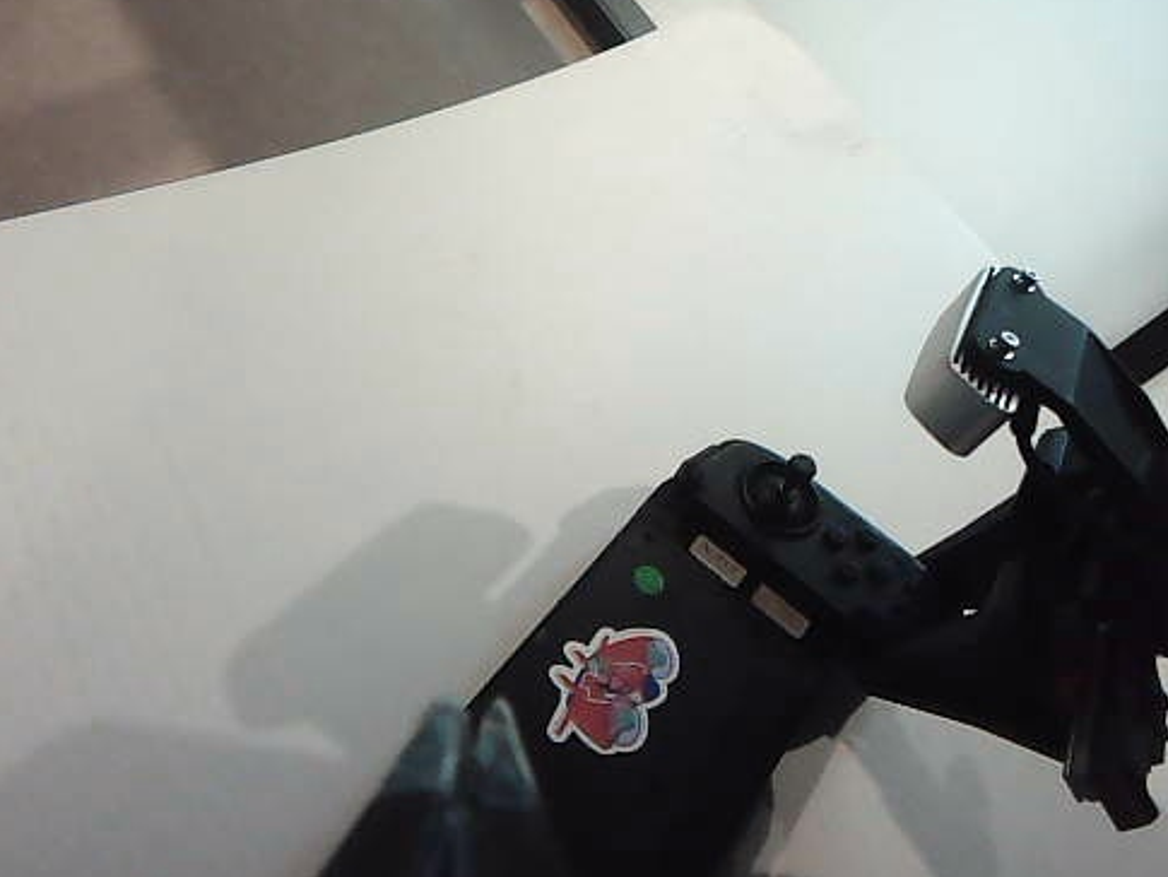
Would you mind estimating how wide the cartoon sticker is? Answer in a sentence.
A gripper closing on the cartoon sticker needs an opening of about 3.5 centimeters.
